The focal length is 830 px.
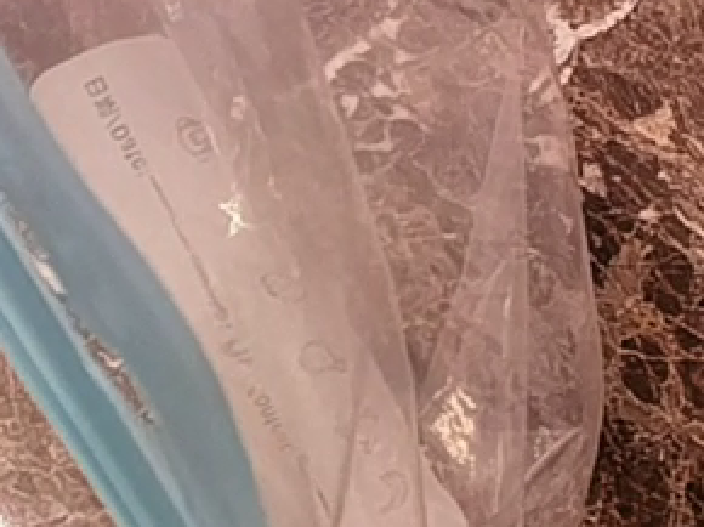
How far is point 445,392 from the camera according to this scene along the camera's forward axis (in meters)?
0.22

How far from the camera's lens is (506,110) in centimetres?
24.9

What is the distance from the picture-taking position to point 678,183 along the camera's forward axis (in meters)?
0.24

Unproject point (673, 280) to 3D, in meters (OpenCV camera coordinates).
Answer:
(0.094, 0.004, 0.232)

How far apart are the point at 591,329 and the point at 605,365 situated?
11mm

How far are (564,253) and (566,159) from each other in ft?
0.10

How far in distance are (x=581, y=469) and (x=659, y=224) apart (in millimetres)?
76

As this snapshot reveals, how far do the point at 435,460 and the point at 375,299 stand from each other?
0.05 meters

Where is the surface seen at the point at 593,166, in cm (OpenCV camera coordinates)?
(7.3, -2.9, 24.4)

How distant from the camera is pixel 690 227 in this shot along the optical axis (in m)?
0.24

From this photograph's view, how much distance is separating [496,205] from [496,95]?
0.119ft

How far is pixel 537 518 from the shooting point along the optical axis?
0.21 m

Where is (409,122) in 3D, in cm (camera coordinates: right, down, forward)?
(1.7, -4.2, 24.7)

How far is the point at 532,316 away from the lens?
0.23 meters

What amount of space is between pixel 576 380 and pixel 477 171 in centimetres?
6.7

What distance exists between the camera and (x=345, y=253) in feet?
0.75

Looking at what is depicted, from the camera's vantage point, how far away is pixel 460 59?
254 mm

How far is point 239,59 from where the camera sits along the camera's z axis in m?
0.24
